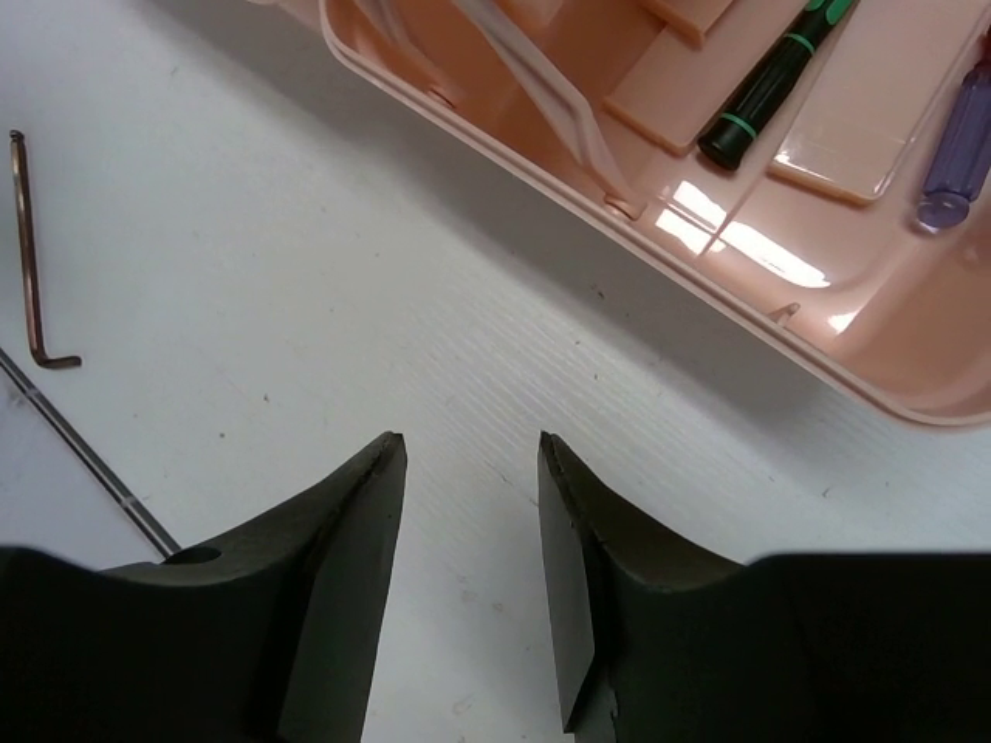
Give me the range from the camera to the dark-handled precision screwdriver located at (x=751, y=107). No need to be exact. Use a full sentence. The dark-handled precision screwdriver located at (x=751, y=107) appears at a camera distance of 23cm.
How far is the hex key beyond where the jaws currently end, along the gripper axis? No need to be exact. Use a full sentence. The forward offset of the hex key from the gripper's fingertips along the gripper's axis is 19cm.
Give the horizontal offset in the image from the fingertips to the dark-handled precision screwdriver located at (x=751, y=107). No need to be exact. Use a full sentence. The side-to-side move that centers the gripper on the dark-handled precision screwdriver located at (x=751, y=107) is 10cm right.
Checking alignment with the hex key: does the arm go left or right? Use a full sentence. To center on the hex key, the arm must translate left.
